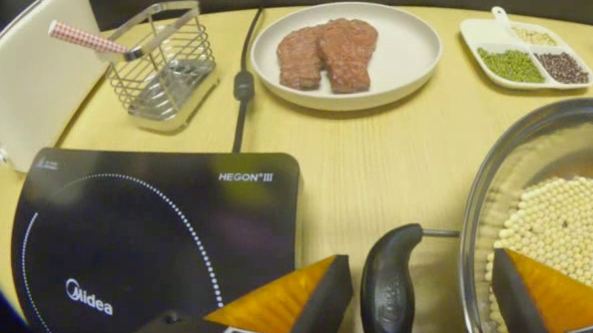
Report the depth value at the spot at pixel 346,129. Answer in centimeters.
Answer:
It's roughly 27.4 centimeters from the lens.
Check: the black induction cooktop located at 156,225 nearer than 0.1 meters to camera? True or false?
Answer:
False.
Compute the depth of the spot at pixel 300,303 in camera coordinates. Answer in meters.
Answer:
Estimated at 0.118 meters.
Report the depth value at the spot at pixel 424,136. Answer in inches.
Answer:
It's roughly 10.0 inches from the lens.
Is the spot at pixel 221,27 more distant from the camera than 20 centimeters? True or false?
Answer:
True.
